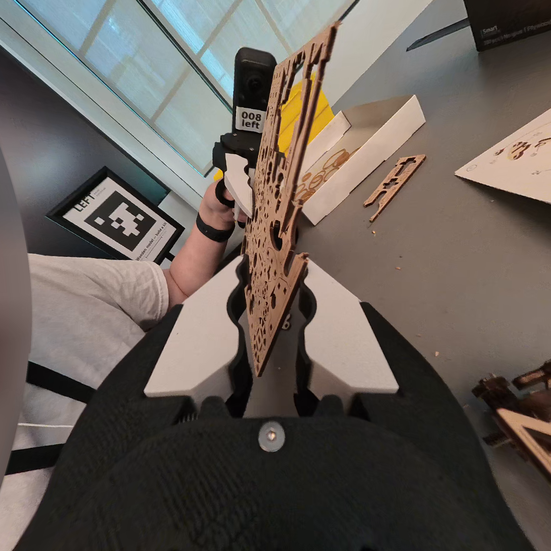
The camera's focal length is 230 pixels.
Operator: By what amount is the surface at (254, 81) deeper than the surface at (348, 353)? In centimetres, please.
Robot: 17.8
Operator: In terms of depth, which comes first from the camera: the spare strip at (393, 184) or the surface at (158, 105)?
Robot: spare strip at (393, 184)
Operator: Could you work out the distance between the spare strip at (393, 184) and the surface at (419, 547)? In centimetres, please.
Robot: 26.3
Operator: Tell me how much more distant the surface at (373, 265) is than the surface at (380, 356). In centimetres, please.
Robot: 12.4
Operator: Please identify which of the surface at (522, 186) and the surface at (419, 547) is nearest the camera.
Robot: surface at (419, 547)
